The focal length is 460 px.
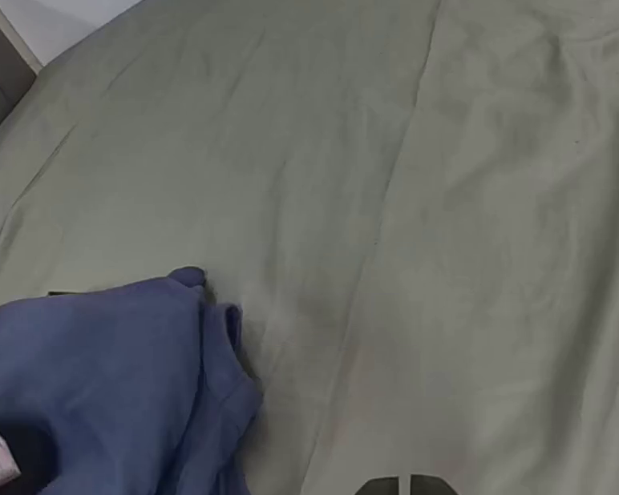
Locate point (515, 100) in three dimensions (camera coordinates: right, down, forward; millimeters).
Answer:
(131, -100, 269)

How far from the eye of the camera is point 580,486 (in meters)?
0.133

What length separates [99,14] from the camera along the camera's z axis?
1080 mm

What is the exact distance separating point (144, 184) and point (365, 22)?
25.5 cm

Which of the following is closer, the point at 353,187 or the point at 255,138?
the point at 353,187

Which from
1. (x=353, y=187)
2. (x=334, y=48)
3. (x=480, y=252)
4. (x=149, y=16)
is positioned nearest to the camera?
(x=480, y=252)

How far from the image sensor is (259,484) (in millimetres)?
189

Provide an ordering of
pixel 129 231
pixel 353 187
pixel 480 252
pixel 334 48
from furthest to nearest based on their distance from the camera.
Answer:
pixel 334 48, pixel 129 231, pixel 353 187, pixel 480 252

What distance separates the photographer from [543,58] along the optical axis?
0.286 m

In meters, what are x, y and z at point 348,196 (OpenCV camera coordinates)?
(0.023, -0.031, 0.272)

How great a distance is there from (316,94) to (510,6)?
193mm

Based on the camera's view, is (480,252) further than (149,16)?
No

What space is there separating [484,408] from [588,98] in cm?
21.3

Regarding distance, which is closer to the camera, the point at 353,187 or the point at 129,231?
the point at 353,187

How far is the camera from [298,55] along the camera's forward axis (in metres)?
0.420

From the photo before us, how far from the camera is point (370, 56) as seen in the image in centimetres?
36.8

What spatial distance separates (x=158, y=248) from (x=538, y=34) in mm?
333

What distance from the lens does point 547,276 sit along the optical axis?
0.623ft

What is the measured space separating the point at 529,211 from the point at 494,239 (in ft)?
0.085

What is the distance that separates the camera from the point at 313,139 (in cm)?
32.2

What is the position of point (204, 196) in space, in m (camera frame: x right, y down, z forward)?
(-0.079, -0.038, 0.335)

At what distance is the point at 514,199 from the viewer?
0.223 meters

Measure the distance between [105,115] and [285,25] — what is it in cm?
25.4
